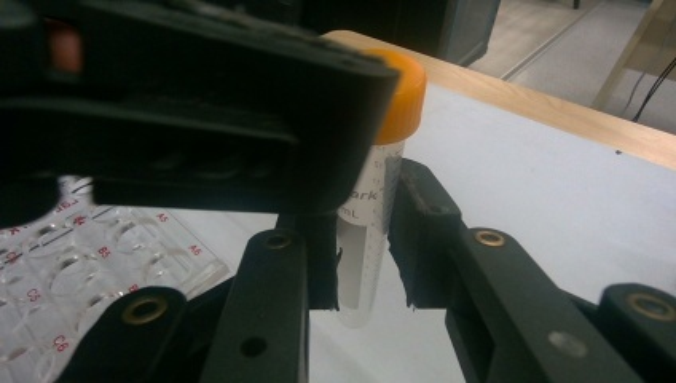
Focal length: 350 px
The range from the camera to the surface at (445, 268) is 90 millimeters.
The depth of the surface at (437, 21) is 1319 millimeters.
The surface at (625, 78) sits 1276 millimeters from the camera.
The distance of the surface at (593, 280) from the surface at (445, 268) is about 169 millimeters.
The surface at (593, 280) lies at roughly 202 millimeters from the camera.
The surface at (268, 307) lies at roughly 63 millimeters from the camera.
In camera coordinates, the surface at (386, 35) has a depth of 1307 millimeters.
